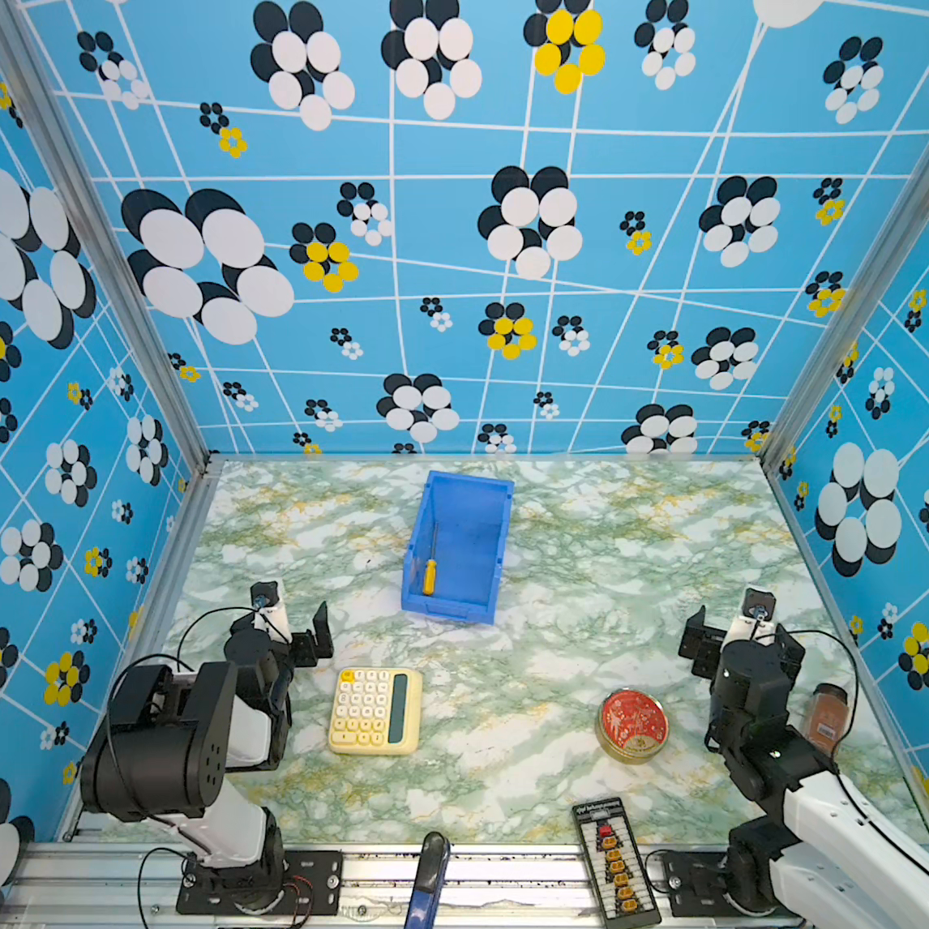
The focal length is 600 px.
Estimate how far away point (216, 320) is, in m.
1.028
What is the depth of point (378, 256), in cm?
94.2
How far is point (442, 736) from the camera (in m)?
0.873
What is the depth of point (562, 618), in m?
1.000
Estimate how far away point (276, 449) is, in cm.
125.6
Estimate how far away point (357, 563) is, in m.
1.067
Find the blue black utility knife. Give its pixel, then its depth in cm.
(437, 848), 73.2 cm
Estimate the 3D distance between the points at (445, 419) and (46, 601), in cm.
73.5
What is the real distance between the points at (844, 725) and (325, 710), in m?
0.743
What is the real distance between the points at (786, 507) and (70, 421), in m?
1.287
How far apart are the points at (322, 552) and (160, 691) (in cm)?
54.7
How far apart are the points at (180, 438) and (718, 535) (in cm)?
105.7
